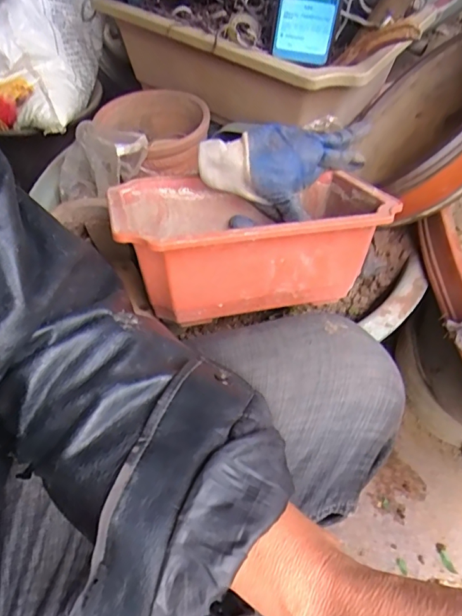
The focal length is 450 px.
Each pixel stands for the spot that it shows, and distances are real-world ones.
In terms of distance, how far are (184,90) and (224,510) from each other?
651 mm

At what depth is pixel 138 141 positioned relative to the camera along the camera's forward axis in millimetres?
558

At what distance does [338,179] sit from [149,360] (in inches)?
13.26

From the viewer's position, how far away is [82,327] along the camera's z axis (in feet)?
0.951

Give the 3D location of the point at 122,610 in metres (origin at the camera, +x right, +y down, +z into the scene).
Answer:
(-0.052, 0.144, 0.214)

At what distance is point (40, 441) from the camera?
0.938 feet

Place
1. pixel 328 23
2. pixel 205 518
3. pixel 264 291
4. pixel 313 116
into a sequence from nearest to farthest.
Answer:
pixel 205 518, pixel 264 291, pixel 328 23, pixel 313 116

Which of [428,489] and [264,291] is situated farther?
[428,489]

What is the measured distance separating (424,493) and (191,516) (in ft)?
1.832

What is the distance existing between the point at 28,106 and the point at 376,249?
0.548 metres

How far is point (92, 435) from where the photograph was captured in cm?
26.4

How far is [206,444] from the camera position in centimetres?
24.7

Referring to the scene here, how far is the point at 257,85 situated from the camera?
0.635 metres

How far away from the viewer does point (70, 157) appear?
0.642m

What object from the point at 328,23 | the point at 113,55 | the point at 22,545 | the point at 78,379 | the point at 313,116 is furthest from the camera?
the point at 113,55

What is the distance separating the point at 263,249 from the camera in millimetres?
406

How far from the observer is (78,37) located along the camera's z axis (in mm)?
769

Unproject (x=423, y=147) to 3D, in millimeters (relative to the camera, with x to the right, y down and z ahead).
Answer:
(268, -224, 628)

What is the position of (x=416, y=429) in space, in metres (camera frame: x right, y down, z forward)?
(0.294, 0.194, 0.716)

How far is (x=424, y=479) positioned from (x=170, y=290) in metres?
0.508

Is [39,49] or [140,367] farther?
[39,49]

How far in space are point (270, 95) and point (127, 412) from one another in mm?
530

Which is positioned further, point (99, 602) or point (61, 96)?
point (61, 96)
